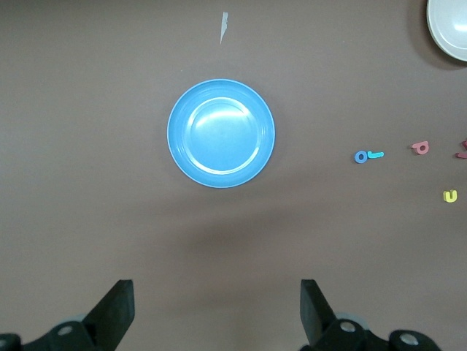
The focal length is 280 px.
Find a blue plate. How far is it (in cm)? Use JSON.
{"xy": [221, 131], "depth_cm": 53.7}
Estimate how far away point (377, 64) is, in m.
0.53
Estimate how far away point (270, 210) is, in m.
0.57
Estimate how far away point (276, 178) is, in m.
0.56
